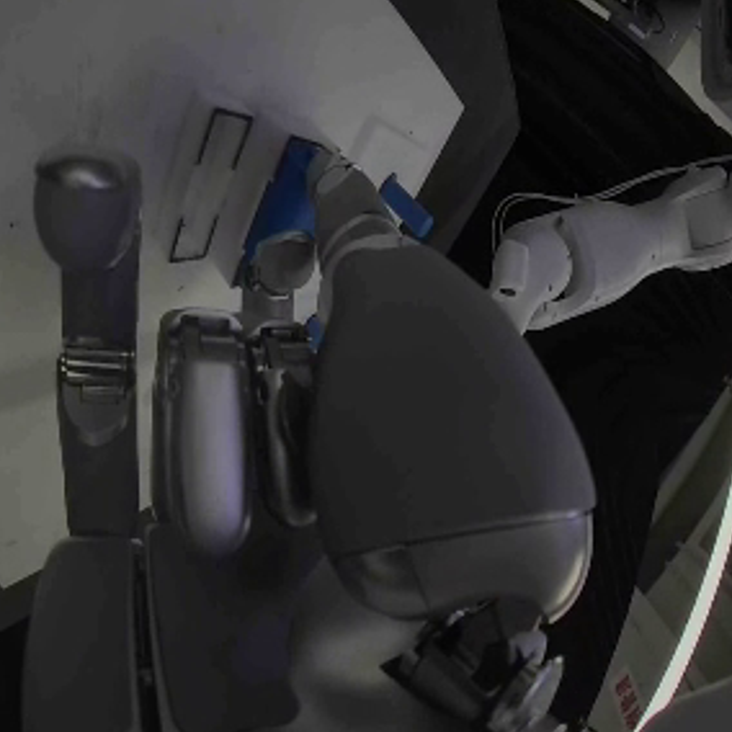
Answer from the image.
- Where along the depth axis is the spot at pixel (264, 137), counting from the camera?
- 12 centimeters.
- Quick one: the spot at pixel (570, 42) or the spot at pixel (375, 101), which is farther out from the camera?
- The spot at pixel (570, 42).
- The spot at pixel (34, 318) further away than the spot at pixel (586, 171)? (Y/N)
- N.
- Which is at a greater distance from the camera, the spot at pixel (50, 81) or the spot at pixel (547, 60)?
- The spot at pixel (547, 60).
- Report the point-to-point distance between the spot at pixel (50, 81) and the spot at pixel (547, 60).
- 150 centimeters.
